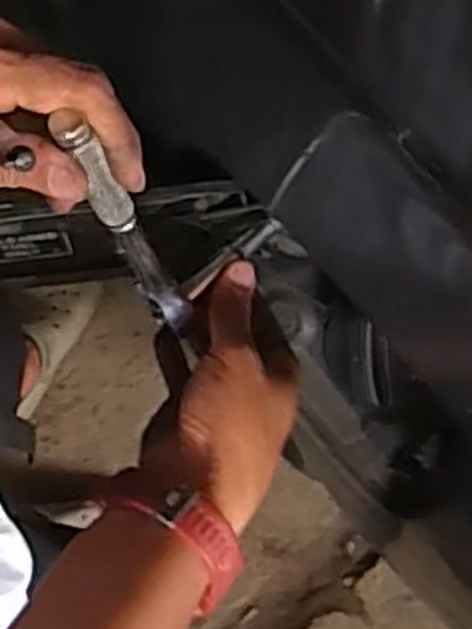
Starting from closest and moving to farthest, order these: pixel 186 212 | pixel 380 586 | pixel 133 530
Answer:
1. pixel 133 530
2. pixel 186 212
3. pixel 380 586

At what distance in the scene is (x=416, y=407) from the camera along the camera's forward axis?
1.777ft

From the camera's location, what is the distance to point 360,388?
0.516 meters

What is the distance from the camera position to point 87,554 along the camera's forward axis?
413 mm

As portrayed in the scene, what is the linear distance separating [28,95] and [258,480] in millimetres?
212

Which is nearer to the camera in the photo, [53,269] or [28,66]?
[28,66]

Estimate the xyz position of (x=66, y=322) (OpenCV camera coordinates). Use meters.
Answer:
(-0.257, 0.012, 1.392)

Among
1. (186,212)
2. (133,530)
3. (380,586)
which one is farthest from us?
(380,586)

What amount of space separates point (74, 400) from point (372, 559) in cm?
52.3

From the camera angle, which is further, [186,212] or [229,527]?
[186,212]

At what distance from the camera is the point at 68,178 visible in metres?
0.344

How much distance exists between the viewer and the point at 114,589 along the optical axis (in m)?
0.394

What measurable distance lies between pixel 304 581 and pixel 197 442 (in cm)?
100.3

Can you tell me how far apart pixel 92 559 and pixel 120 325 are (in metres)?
1.040

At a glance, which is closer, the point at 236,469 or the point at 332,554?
the point at 236,469

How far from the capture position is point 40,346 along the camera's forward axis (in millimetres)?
1365

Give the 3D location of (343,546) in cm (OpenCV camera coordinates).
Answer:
(16.5, 35.5, 138.8)

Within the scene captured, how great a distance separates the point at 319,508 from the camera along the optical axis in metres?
1.371

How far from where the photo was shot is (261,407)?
447 millimetres

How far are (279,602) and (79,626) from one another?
3.451ft

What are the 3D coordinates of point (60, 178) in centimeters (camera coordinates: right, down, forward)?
(-6.6, -5.1, 34.5)

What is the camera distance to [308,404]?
0.589 m

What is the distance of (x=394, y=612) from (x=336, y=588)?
0.301ft
